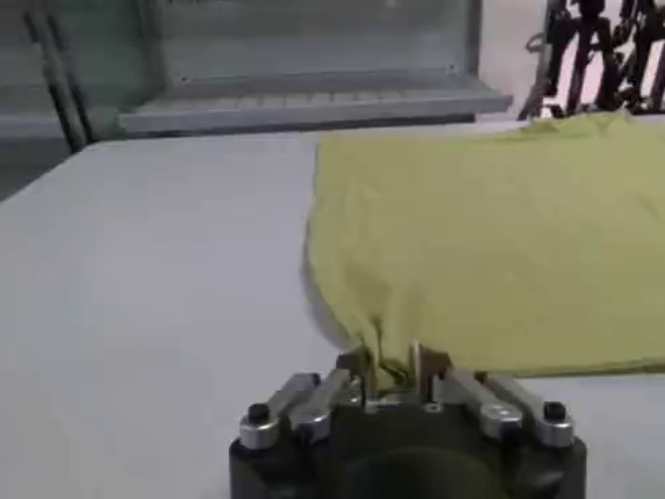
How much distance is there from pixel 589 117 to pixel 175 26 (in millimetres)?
1126

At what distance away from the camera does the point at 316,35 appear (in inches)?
50.51

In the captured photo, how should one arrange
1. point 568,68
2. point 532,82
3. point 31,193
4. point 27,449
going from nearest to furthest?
point 27,449 < point 31,193 < point 568,68 < point 532,82

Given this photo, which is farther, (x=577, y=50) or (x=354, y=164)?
(x=577, y=50)

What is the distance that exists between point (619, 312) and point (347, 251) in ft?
0.572

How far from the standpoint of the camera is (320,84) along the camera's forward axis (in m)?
1.222

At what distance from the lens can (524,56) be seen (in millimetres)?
1325

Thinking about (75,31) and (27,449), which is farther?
(75,31)

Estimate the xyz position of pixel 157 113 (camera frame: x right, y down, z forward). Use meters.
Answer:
(-0.396, -0.310, 1.053)

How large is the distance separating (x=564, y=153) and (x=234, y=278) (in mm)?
391

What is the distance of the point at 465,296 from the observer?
0.264 m

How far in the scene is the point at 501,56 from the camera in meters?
1.325

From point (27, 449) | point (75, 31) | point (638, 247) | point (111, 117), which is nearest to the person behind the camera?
point (27, 449)

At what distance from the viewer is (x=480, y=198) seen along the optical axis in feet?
1.277

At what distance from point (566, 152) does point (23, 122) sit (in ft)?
3.473

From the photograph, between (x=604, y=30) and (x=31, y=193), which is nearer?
(x=31, y=193)

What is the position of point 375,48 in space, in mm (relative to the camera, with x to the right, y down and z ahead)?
(128, -586, 1302)

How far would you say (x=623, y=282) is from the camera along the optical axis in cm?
26.5

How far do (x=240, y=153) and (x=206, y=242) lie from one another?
0.224m

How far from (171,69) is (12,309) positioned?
3.913 feet

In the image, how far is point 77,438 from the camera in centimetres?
20.0

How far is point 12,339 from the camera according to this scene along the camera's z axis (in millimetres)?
264

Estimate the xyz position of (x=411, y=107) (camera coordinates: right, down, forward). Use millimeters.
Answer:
(185, -330, 1036)
